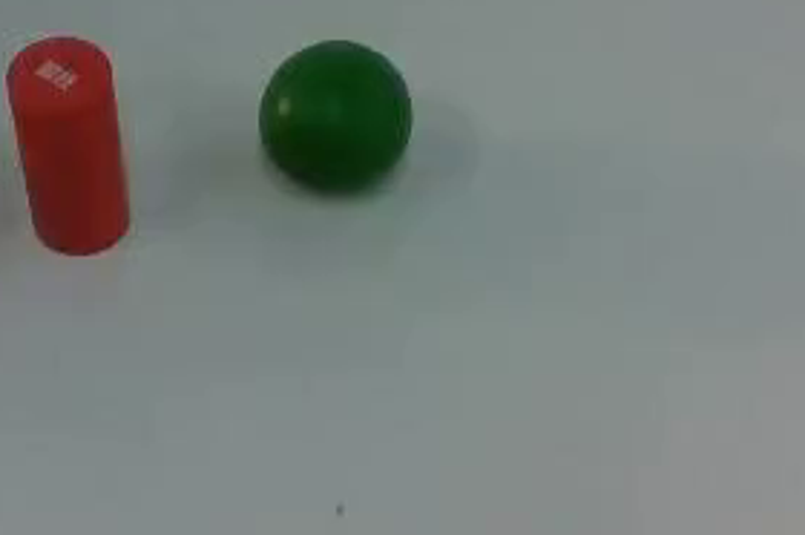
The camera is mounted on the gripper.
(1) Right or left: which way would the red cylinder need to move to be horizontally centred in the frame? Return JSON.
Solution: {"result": "right"}
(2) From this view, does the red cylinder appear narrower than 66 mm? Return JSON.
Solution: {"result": true}
